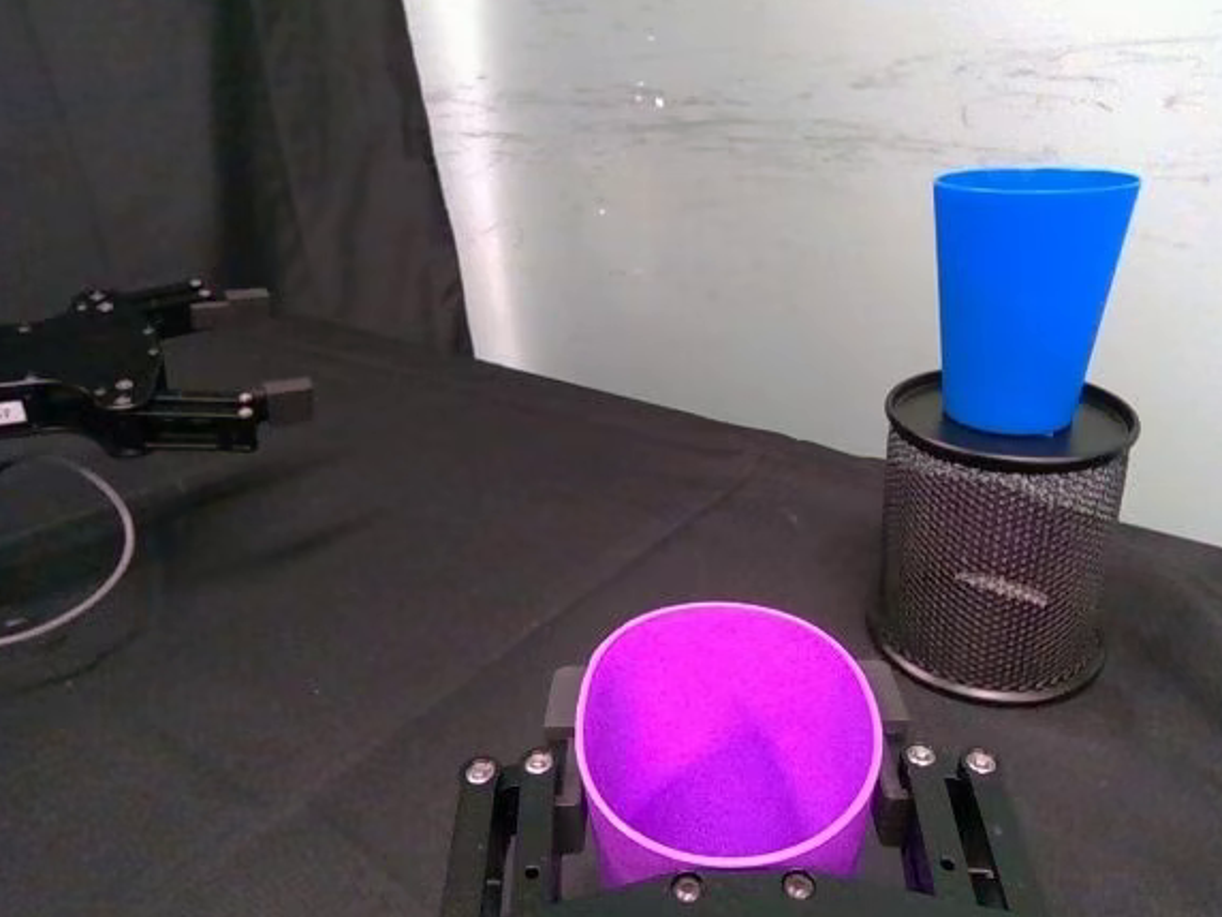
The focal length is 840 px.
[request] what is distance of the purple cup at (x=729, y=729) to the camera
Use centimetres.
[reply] Maybe 16.8 centimetres.
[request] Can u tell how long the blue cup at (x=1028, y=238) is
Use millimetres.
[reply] 95 millimetres, roughly.
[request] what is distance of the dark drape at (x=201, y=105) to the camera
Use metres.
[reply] Looks like 0.765 metres.
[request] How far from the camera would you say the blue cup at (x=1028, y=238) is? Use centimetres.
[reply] I'd say 25.2 centimetres.
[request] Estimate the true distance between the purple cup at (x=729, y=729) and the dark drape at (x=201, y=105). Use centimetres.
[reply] approx 81.7 centimetres
